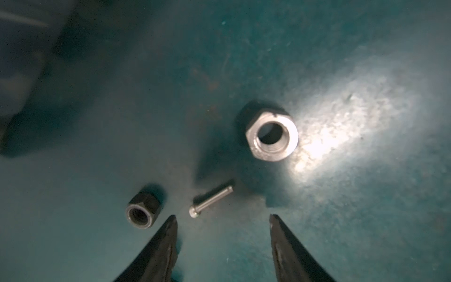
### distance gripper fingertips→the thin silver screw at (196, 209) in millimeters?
25

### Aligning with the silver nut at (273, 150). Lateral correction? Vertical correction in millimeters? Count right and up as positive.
[+28, +43]

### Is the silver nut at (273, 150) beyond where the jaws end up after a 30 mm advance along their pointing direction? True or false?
false

